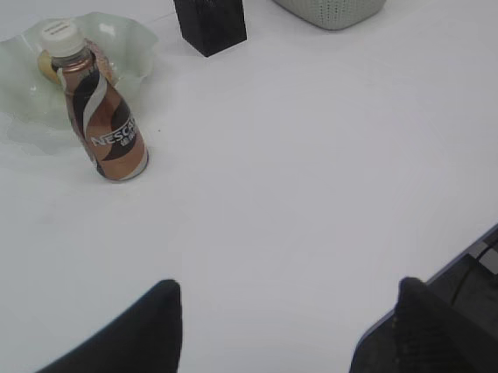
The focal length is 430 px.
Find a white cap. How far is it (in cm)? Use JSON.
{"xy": [63, 39], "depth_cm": 35.8}
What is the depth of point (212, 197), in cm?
45.3
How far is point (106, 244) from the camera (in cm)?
42.2
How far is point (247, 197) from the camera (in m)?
0.450
